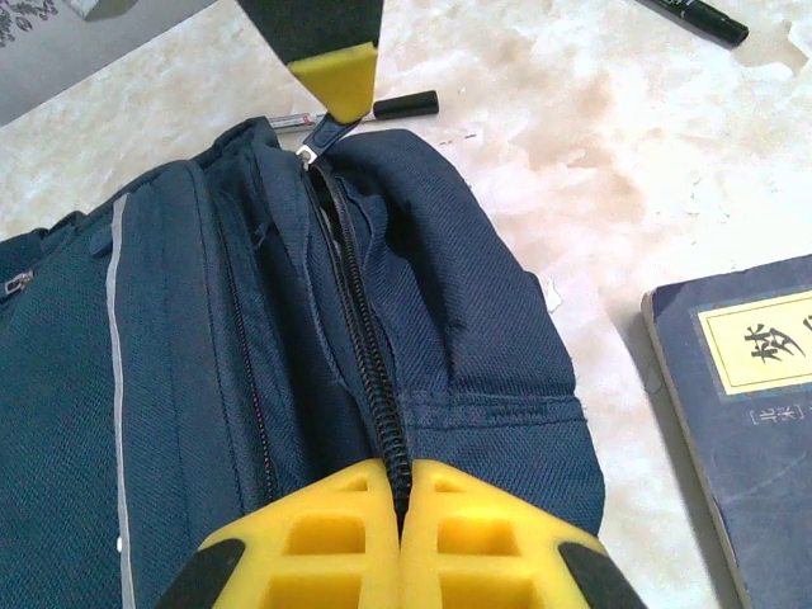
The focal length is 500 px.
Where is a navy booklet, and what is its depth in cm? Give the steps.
Position in the image: (749, 420)
Opposite edges: (726, 274), (726, 556)
Span in pixels = 556 - 274 = 282 px
Actual span ~ 9.4 cm
Distance = focal length * actual span / span in pixels = 500 * 9.4 / 282 = 16.7 cm
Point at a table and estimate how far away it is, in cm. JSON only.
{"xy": [571, 152], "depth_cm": 25.0}
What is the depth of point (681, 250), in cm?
20.7
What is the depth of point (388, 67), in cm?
33.5
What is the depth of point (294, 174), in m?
0.169
